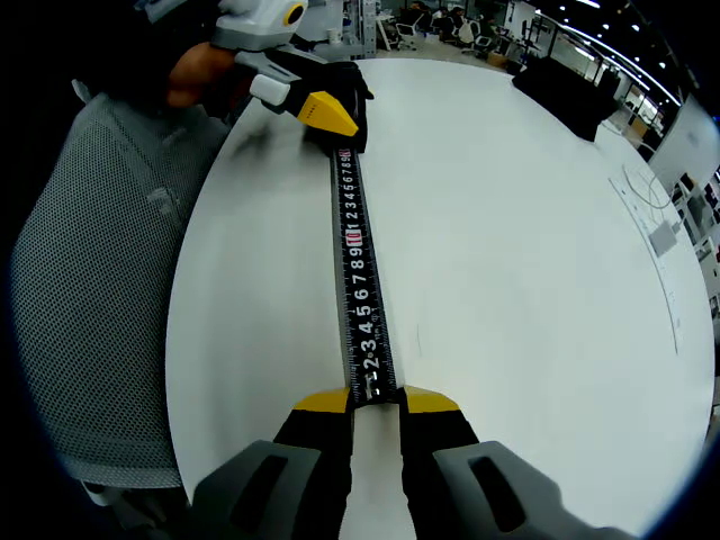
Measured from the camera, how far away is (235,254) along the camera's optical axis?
0.166m

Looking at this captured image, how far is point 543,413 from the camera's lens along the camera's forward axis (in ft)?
0.360

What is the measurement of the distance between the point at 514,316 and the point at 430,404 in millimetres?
95

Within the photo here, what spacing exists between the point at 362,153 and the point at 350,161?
0.030 metres

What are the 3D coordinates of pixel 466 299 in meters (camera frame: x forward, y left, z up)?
(0.146, -0.063, -0.015)

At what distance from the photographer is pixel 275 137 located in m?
0.234

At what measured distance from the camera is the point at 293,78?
0.491 feet

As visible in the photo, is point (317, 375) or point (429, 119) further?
point (429, 119)

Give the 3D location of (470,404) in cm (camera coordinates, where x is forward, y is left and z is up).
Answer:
(11.9, -6.0, -7.6)

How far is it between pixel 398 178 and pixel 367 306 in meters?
0.121

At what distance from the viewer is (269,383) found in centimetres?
12.8

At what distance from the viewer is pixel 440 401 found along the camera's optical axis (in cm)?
8.6

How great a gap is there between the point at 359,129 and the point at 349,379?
0.197 m

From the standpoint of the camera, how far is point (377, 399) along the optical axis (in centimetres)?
10.9

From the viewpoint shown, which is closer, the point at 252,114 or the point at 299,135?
the point at 299,135

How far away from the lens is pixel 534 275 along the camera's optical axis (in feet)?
0.498

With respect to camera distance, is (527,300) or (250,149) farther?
(250,149)
